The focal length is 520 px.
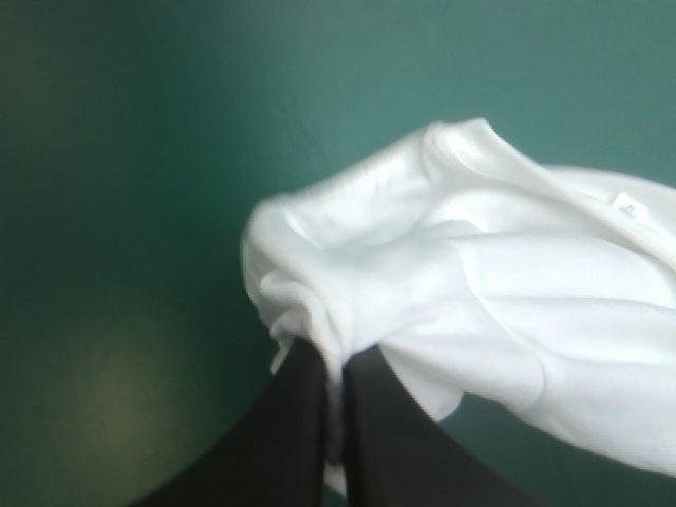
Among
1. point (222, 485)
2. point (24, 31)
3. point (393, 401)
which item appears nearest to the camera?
point (222, 485)

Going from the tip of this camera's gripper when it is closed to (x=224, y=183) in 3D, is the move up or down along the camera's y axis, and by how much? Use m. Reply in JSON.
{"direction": "up", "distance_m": 0.057}

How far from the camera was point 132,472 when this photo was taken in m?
0.29

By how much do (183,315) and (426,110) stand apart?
17.8cm

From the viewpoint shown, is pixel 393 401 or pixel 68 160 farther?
pixel 68 160

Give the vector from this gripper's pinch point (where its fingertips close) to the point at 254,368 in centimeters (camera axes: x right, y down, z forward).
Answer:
(-4.6, 4.7, 17.4)

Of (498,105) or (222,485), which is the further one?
(498,105)

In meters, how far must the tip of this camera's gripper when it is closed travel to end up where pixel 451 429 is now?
0.19

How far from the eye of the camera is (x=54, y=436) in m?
0.29

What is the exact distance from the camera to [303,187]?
29.4 centimetres

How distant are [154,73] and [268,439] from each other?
262 mm

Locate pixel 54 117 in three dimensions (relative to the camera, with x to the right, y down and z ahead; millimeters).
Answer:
(-154, -61, 291)

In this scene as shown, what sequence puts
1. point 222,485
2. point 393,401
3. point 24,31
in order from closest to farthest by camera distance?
point 222,485 < point 393,401 < point 24,31

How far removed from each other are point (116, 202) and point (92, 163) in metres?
0.03

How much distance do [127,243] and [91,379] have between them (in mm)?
78

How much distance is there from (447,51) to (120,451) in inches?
11.28

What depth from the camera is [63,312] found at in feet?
0.96

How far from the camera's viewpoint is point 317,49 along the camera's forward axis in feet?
0.95

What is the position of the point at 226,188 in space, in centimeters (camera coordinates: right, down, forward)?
(-6.0, -2.2, 29.4)

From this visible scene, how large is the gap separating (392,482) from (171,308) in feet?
0.82

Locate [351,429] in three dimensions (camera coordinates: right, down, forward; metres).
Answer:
(0.003, 0.035, 0.090)

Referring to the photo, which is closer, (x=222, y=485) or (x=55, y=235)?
(x=222, y=485)

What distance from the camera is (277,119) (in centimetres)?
29.3

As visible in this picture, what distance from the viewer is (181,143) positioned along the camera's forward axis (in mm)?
292

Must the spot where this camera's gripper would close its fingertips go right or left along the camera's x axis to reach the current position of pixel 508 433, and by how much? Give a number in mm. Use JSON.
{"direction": "right", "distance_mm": 93}

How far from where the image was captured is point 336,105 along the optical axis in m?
0.29

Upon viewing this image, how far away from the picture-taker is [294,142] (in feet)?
0.96
